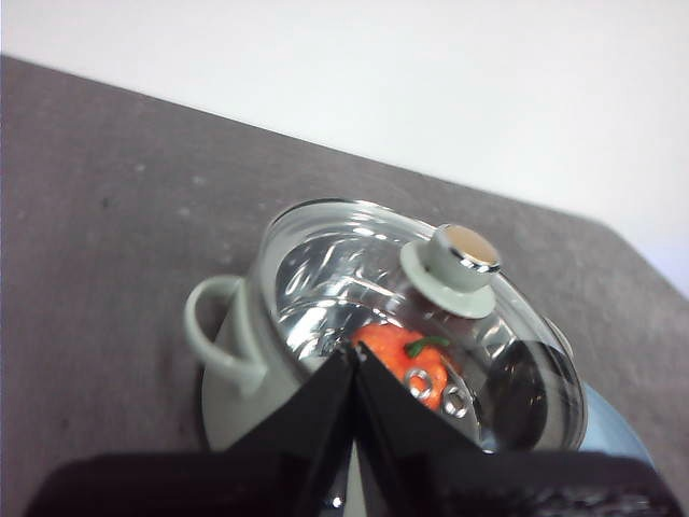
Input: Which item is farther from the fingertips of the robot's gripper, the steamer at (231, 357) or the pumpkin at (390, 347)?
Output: the pumpkin
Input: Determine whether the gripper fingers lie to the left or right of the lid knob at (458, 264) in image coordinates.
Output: left
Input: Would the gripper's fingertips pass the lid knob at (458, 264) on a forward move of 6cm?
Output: no
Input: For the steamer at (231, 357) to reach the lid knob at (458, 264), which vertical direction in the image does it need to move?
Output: up
